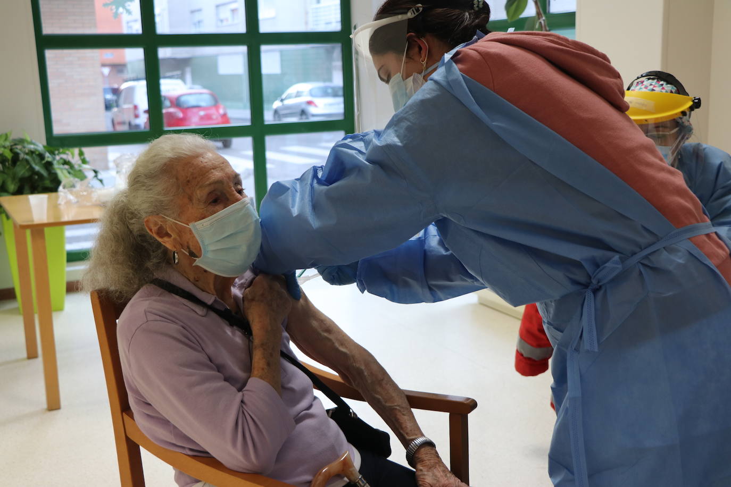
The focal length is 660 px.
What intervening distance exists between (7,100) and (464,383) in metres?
3.70

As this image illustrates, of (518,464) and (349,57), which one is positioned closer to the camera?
(518,464)

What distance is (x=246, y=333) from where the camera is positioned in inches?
57.2

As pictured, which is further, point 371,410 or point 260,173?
point 260,173

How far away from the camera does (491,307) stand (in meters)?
4.28

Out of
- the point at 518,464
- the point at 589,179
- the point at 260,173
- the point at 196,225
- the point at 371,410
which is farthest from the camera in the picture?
the point at 260,173

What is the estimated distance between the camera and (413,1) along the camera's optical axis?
55.2 inches

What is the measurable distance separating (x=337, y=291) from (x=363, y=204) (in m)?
3.71

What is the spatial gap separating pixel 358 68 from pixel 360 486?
3.54 feet

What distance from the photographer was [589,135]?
1.07 metres

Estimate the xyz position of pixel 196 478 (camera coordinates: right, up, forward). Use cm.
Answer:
(-33, -46, 130)

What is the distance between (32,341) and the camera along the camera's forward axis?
3.66m

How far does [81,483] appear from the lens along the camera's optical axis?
2477mm

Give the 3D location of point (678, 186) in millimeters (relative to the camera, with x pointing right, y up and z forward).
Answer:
(519, 94, 1099)

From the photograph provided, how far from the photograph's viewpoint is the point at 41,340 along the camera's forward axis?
3043 millimetres

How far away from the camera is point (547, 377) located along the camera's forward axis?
3227 millimetres

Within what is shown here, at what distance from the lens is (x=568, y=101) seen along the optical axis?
1.08m

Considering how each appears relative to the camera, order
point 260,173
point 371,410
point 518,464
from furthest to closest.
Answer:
point 260,173 > point 371,410 > point 518,464

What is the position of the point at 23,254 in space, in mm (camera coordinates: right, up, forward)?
(-1741, -58, 3367)

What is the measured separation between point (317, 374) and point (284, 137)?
441 centimetres

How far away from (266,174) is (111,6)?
177cm

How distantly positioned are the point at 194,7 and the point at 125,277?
4431mm

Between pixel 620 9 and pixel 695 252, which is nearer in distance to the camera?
pixel 695 252
